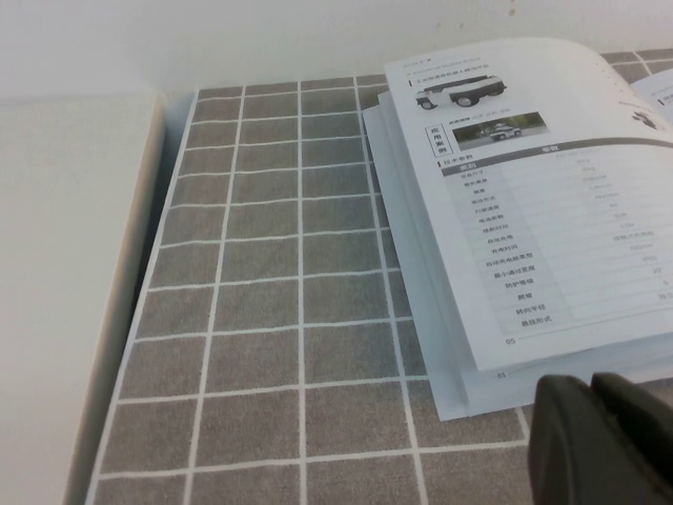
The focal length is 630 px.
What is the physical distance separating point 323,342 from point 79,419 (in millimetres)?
127

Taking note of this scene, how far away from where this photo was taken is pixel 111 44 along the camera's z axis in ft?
1.862

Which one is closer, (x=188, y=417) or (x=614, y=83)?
(x=188, y=417)

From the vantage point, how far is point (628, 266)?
1.011 ft

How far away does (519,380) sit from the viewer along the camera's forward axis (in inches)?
12.17

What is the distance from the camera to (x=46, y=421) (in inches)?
12.47

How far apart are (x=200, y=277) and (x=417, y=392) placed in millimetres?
155

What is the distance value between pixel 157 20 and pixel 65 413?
0.369 m

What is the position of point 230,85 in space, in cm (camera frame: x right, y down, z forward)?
(-9.5, -16.4, 59.6)

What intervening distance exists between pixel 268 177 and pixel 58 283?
6.40 inches

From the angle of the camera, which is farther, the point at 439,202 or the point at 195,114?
the point at 195,114

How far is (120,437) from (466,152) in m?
0.255

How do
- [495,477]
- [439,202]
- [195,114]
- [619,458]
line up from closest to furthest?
1. [619,458]
2. [495,477]
3. [439,202]
4. [195,114]

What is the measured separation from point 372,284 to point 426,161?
87mm

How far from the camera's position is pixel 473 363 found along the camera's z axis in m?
0.318

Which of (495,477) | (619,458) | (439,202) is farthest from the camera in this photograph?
(439,202)

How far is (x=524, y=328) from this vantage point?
0.291 meters

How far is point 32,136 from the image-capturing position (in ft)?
1.786

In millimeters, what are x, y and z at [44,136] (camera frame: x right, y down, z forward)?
(-244, -106, 543)

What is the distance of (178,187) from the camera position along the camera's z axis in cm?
46.8

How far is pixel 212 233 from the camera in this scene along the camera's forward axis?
16.64 inches

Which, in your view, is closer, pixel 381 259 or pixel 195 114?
pixel 381 259

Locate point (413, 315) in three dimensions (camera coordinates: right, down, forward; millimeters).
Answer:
(45, 30, 351)
